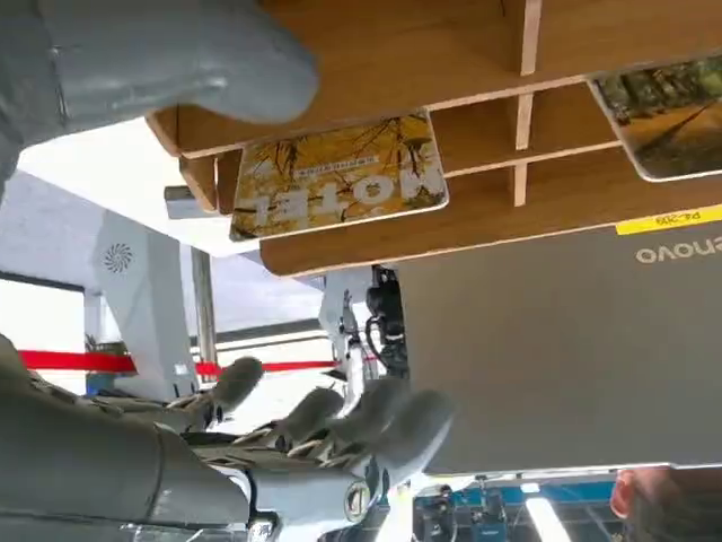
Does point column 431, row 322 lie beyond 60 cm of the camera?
no
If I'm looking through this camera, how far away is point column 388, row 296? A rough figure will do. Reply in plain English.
Estimated at 231 cm.
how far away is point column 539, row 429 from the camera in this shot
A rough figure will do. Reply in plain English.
About 29 cm from the camera.
